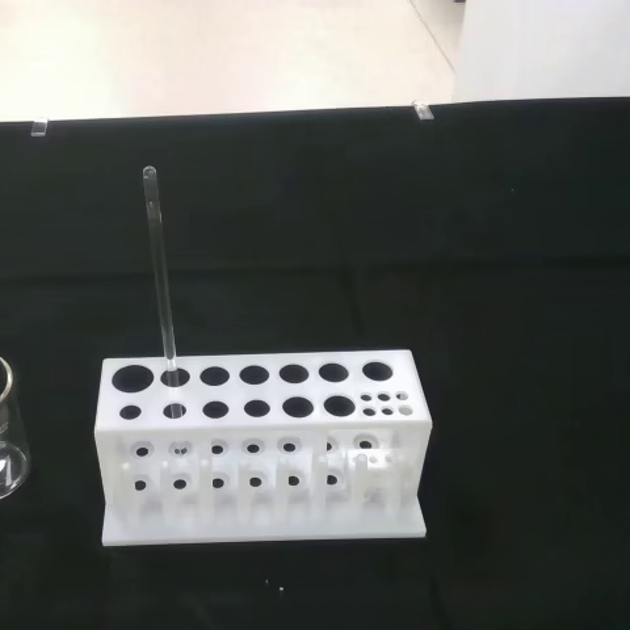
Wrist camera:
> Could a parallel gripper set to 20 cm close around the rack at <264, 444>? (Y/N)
Y
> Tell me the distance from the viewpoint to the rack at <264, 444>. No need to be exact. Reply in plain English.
It's 55 cm away.
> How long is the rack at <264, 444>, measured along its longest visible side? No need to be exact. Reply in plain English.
Roughly 23 cm.
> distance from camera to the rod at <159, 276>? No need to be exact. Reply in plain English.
Around 54 cm.
